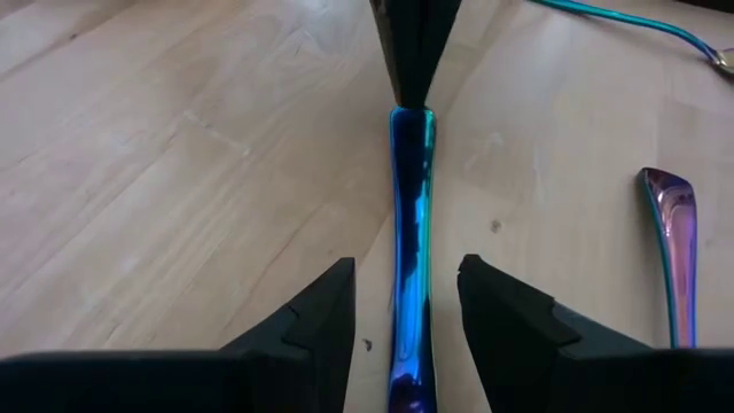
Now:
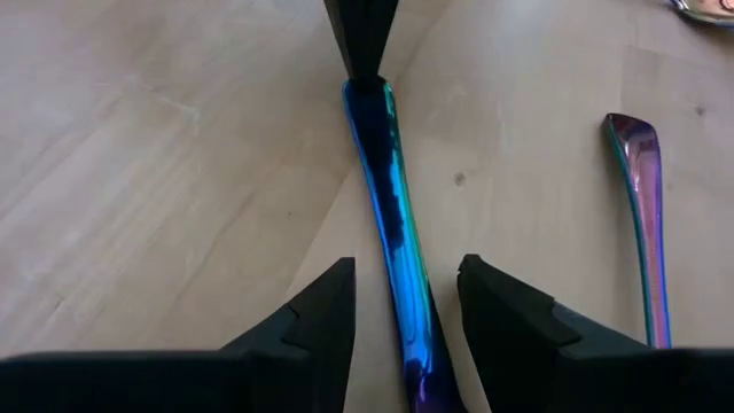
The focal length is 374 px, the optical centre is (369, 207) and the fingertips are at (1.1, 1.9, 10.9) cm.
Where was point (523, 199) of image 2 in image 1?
[558, 249]
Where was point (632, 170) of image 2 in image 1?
[665, 222]
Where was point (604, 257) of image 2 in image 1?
[637, 313]
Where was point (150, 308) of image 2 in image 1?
[199, 337]
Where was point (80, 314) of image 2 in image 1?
[134, 340]
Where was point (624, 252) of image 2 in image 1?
[657, 309]
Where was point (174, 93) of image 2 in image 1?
[226, 130]
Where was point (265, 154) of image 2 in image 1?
[310, 192]
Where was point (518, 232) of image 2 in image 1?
[552, 283]
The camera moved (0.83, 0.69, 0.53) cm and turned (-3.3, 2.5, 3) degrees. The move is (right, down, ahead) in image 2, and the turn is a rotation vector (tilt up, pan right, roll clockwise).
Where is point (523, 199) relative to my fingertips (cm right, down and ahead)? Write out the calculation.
Same point in image 1: (558, 249)
Lens distortion: small, but the point shifts too little to triangulate reliably
Depth by eye ≈ 13.0 cm
Right of the camera = (x - centre x) · depth / focal length = (523 - 369) · 13.0 / 374 = 5.4 cm
Down from the camera = (y - centre y) · depth / focal length = (199 - 207) · 13.0 / 374 = -0.3 cm
From the fingertips = (right, down, depth) - fingertips = (5.4, -0.3, 13.0) - (1.1, 1.9, 10.9) = (4.3, -2.2, 2.1) cm
Between the fingers? no
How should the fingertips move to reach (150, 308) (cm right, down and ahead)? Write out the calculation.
Same point in image 1: (199, 337)
Lens distortion: small
Corrected for the turn = (199, 337) rotated by (3.3, -2.5, -3) degrees = (189, 325)
Parallax in x = 189 - 150 = 39 px
Pixels from centre = 189 - 369 = -180 px
Depth = (focal length · move right - pixels from centre · move ahead) / parallax = (374 · 0.83 - (-180) · 0.53) / 39 = (310.42 - (-95.4)) / 39 = 405.82 / 39 = 10.4 cm
Right of the camera = (x - centre x) · depth / focal length = (150 - 369) · 10.4 / 374 = -6.1 cm
Down from the camera = (y - centre y) · depth / focal length = (308 - 207) · 10.4 / 374 = 2.8 cm
From the fingertips = (right, down, depth) - fingertips = (-6.1, 2.8, 10.4) - (1.1, 1.9, 10.9) = (-7.2, 0.9, -0.5) cm
Between the fingers? no
